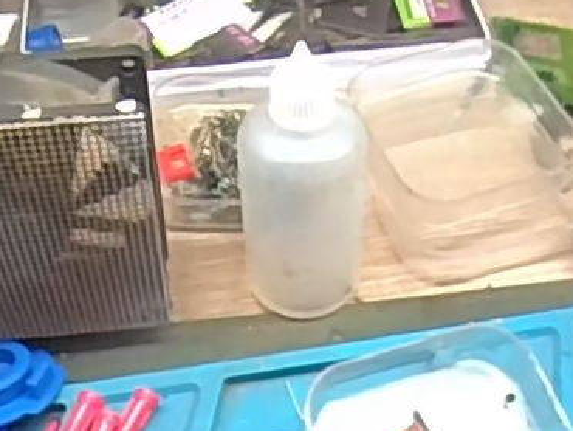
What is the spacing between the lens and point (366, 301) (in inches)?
10.91

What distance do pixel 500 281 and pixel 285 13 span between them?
14.3cm

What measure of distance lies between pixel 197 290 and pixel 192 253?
0.048 ft

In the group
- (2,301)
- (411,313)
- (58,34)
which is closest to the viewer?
(2,301)

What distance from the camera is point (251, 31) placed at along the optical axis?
0.353 meters

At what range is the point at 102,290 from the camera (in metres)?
0.246

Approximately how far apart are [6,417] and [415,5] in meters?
0.223

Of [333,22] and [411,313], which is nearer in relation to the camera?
[411,313]

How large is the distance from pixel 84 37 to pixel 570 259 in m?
0.197

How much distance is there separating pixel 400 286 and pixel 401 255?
11 millimetres

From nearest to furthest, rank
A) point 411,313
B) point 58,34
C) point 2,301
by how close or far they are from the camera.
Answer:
point 2,301 → point 411,313 → point 58,34

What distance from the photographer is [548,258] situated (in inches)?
11.22

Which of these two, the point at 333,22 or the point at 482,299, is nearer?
the point at 482,299

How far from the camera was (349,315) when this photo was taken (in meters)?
0.271

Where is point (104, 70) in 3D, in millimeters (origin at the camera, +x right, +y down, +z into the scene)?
(-45, -36, 218)

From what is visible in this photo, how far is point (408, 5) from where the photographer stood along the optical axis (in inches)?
14.14

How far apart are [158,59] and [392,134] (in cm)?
10.1

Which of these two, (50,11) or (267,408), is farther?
(50,11)

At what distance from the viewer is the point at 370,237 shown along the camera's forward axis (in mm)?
291

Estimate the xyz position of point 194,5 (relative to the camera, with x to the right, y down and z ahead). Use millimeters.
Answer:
(-37, -85, 361)

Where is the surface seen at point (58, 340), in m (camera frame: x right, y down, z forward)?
(-0.067, 0.037, 0.260)

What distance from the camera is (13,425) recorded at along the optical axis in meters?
0.237

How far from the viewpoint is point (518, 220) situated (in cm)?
29.6
